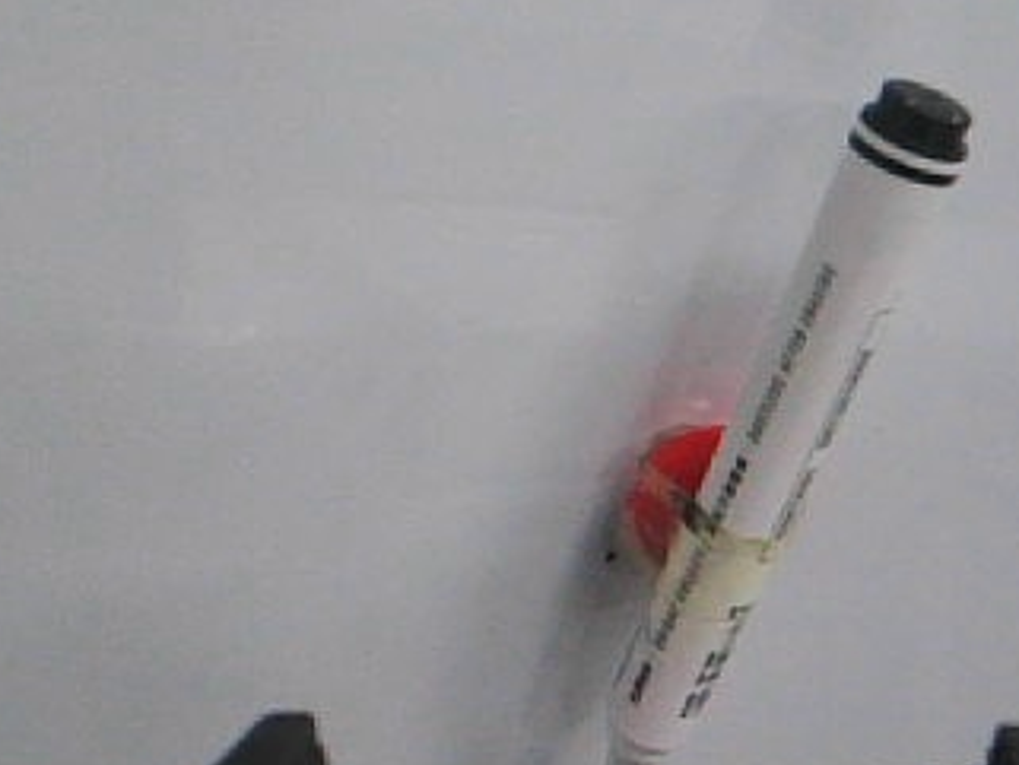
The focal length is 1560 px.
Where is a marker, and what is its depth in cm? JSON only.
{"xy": [903, 153], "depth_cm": 20.1}
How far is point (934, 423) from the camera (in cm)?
26.5
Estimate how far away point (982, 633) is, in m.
0.296
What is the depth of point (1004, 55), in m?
0.228
